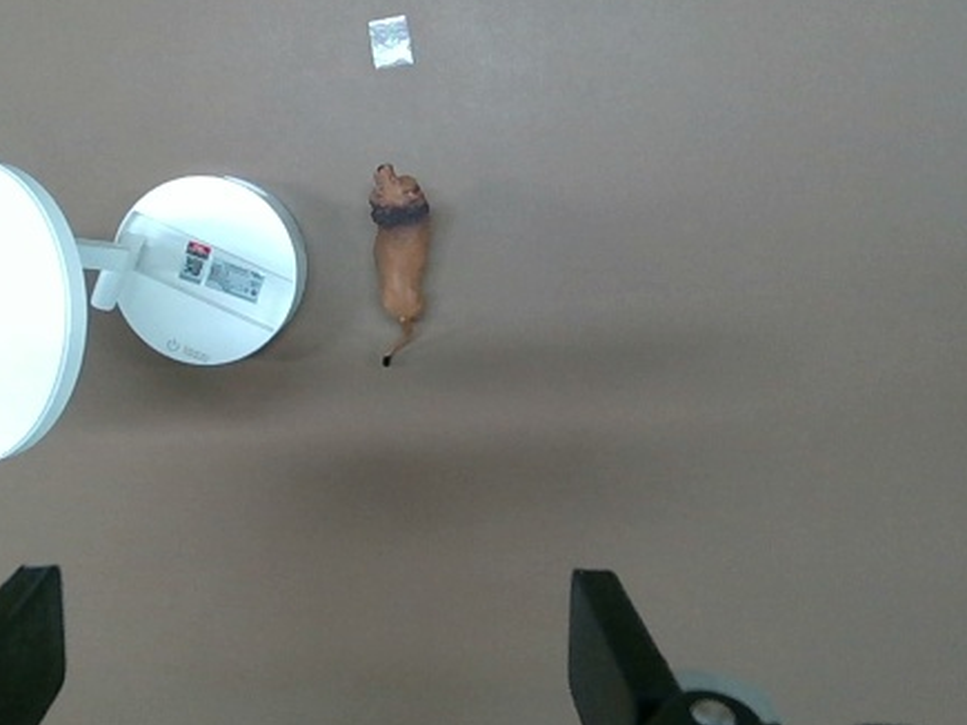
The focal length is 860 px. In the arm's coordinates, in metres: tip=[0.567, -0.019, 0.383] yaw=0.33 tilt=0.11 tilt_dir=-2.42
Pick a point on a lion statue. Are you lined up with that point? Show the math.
Lion statue: at (399, 250)
Where the gripper would land: (415, 291)
Offset right in the image ≈ -0.008 m
Offset up in the image ≈ 0.026 m
Image right, in the arm's axes = (cos(yaw), sin(yaw)) = (cos(0.33), sin(0.33)) = (0.946, 0.324)
Image up, in the arm's axes = (-sin(yaw), cos(yaw)) = (-0.324, 0.946)
Move = offset right × image right + offset up × image up = -0.008 × (0.946, 0.324) + 0.026 × (-0.324, 0.946) = (-0.016, 0.022) m
New position = tip + move = (0.567, -0.019) + (-0.016, 0.022) = (0.551, 0.003) m
Length of the move = √((-0.016)² + 0.022²) = 0.027 m
Lined up (within 0.02 m)? 0.027 ≥ 0.02, so no
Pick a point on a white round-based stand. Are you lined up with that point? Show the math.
White round-based stand: at (210, 274)
Where the gripper would land: (415, 291)
Offset right in the image ≈ -0.127 m
Offset up in the image ≈ 0.010 m
Image right, in the arm's axes = (cos(yaw), sin(yaw)) = (cos(0.33), sin(0.33)) = (0.946, 0.324)
Image up, in the arm's axes = (-sin(yaw), cos(yaw)) = (-0.324, 0.946)
Move = offset right × image right + offset up × image up = -0.127 × (0.946, 0.324) + 0.010 × (-0.324, 0.946) = (-0.123, -0.032) m
New position = tip + move = (0.567, -0.019) + (-0.123, -0.032) = (0.444, -0.051) m
Length of the move = √((-0.123)² + (-0.032)²) = 0.127 m
Lined up (within 0.02 m)? 0.127 ≥ 0.02, so no
